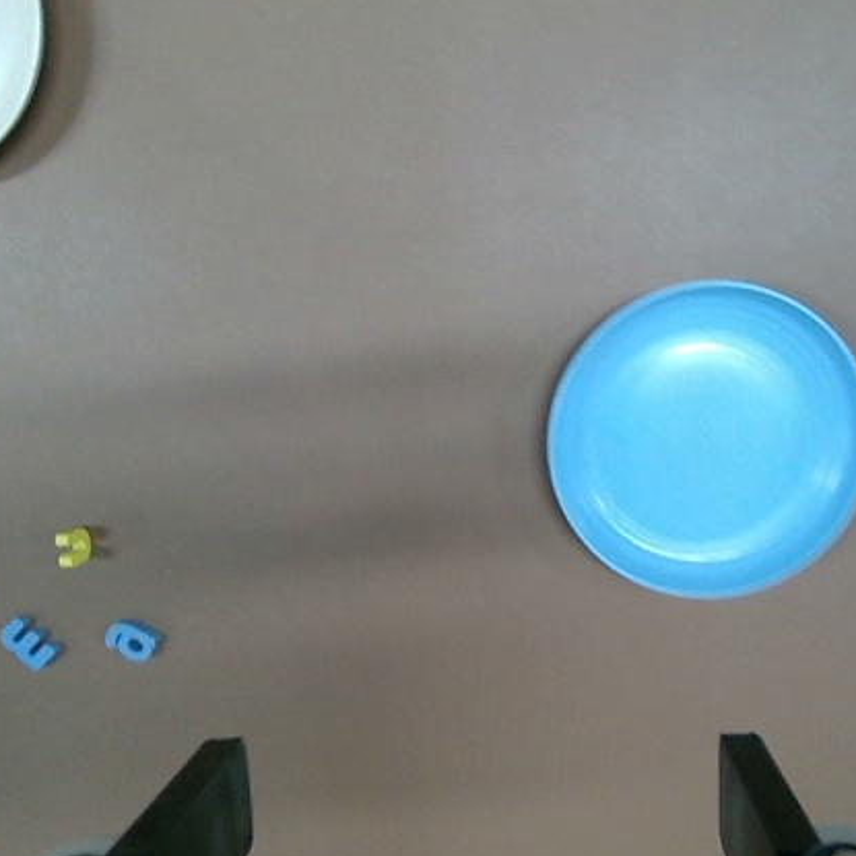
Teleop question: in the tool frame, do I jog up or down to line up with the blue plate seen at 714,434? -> up
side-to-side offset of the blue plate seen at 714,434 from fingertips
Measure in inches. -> right: 4.9 in
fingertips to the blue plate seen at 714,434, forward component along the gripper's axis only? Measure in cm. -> 34.8 cm
